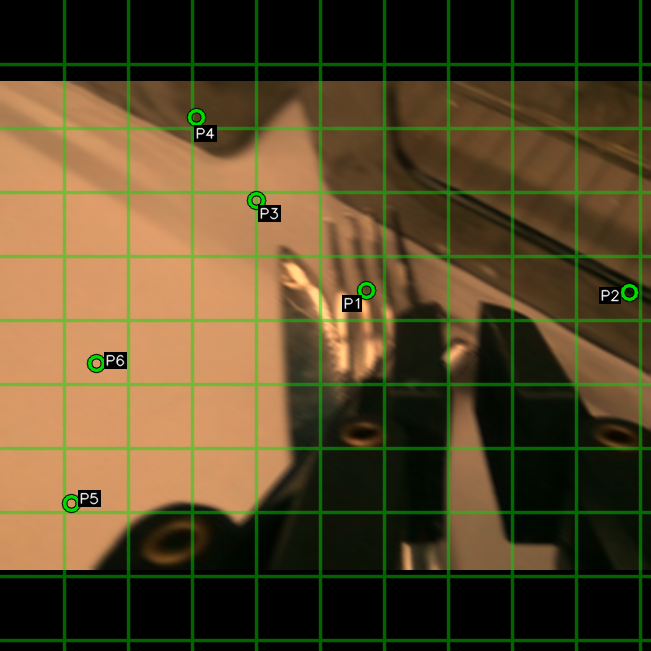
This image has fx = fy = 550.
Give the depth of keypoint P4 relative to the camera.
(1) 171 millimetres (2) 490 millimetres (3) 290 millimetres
1

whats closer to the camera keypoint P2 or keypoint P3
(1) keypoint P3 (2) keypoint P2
2

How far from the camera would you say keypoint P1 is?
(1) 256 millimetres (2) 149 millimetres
2

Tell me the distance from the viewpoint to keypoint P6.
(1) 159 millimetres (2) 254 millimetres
1

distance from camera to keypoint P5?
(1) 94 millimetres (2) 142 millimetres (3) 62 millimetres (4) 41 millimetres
2

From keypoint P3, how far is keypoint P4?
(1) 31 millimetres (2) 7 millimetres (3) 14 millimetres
1

